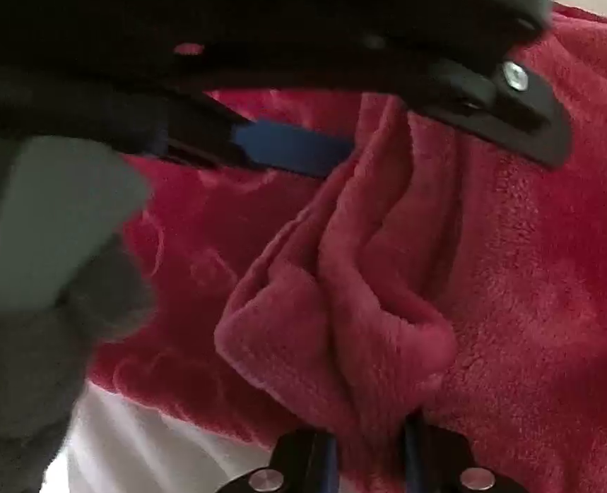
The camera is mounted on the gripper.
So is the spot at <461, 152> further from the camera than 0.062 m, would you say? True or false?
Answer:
true
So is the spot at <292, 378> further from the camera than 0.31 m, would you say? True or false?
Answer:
false
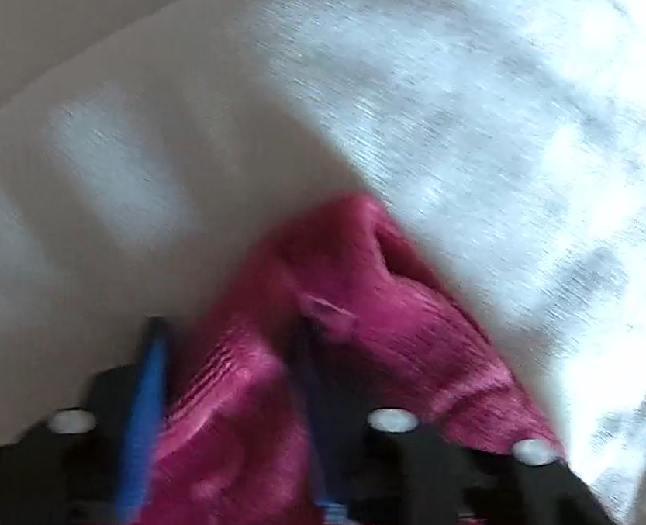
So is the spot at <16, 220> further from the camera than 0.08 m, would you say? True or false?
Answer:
true
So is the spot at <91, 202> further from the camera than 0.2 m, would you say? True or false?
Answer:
false
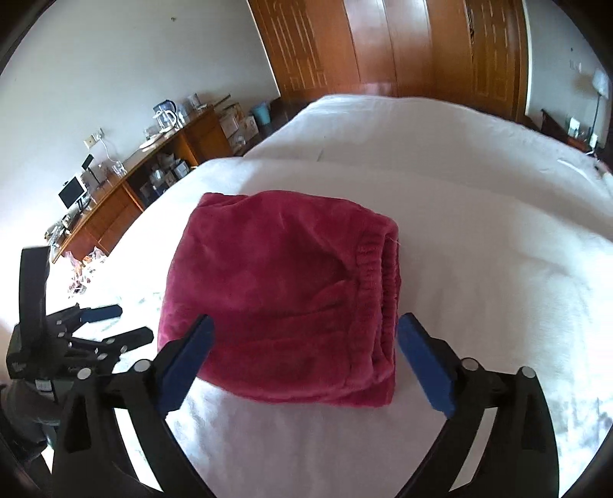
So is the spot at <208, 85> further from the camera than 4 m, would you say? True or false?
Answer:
false
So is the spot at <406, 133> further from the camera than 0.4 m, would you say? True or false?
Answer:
true
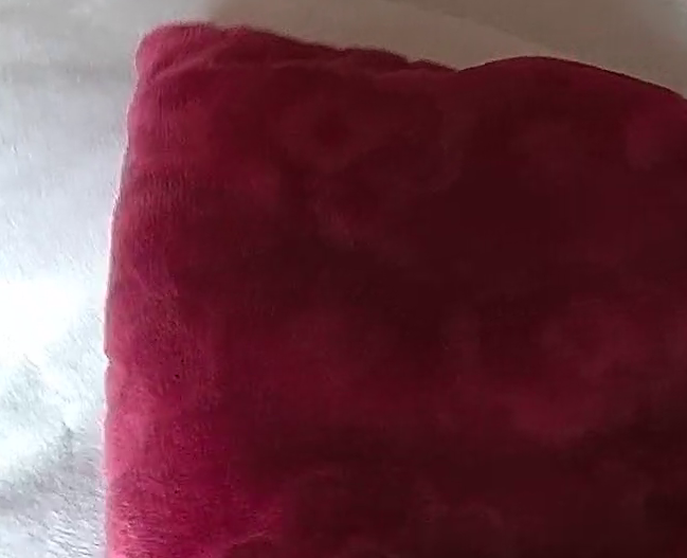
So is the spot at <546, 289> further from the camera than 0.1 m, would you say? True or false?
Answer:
true
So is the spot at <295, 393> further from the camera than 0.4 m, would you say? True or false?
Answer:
false
